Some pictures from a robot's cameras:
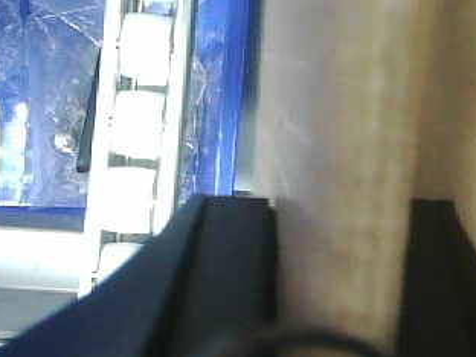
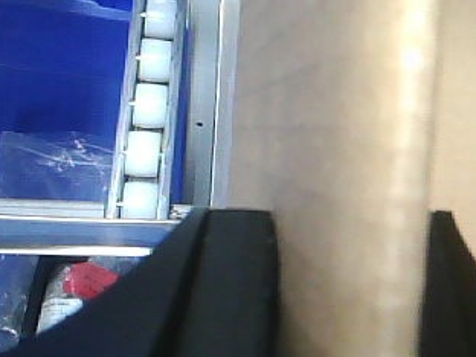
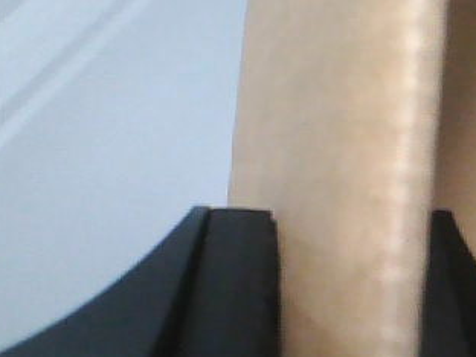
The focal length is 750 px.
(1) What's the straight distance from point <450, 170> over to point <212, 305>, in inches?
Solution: 10 in.
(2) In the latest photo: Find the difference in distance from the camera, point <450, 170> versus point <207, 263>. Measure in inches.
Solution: 9 in.
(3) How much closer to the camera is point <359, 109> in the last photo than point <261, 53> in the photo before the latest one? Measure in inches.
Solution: 2 in.
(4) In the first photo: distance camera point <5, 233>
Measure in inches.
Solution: 21 in.
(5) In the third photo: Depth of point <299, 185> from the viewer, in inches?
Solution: 4 in.
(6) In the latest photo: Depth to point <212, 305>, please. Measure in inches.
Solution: 4 in.
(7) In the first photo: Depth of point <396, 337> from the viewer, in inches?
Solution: 3 in.
